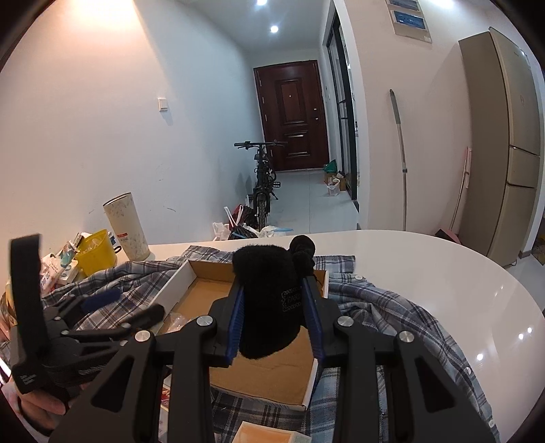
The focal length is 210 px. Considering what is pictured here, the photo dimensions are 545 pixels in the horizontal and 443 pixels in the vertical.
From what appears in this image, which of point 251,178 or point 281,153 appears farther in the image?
point 281,153

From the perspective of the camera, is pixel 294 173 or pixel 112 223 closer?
pixel 112 223

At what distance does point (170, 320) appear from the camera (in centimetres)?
27.7

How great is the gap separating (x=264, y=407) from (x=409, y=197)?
1.558 metres

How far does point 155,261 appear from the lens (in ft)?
1.209

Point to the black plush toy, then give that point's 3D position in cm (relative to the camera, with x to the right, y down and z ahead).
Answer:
[268, 300], at (-0.1, 3.8, 10.6)

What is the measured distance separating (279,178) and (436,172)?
110.90 inches

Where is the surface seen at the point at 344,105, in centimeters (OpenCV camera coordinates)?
(86.7, -145.6, 209.3)

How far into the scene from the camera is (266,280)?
0.358 ft

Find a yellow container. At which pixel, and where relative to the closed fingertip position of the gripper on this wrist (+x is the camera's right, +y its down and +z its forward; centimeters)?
[95, 252], offset (-43.1, 2.4, 24.5)

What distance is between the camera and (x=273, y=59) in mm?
3010

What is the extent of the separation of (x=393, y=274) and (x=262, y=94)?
4056 millimetres

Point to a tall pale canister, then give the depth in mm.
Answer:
(125,224), 409 mm

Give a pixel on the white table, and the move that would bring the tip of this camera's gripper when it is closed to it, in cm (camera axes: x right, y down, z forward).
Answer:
(442, 272), offset (30.7, 4.5, 14.7)

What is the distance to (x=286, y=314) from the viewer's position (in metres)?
0.108

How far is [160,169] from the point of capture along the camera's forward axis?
1.096 metres

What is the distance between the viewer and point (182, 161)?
133.2cm

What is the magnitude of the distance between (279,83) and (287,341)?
418.9 centimetres

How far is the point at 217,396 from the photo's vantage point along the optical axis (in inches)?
6.83

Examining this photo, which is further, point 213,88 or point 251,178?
point 251,178

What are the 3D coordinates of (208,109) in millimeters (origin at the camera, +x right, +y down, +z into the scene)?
(-586, -1095, 1667)
